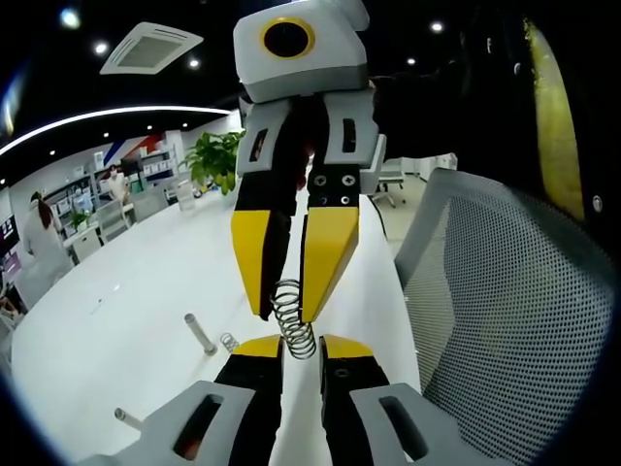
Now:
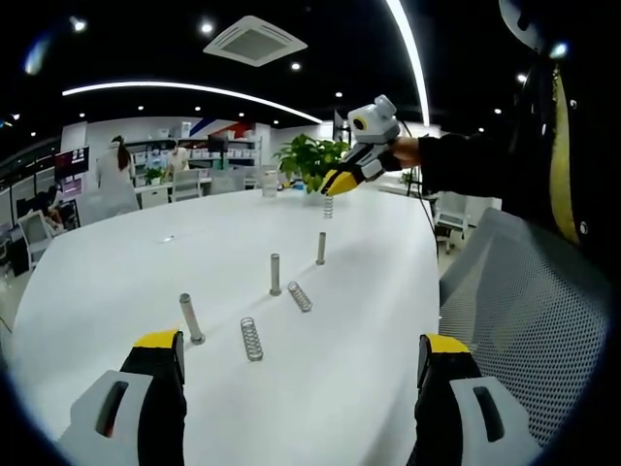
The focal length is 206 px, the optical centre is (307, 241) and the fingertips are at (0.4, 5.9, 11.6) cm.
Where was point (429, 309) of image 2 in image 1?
[389, 299]
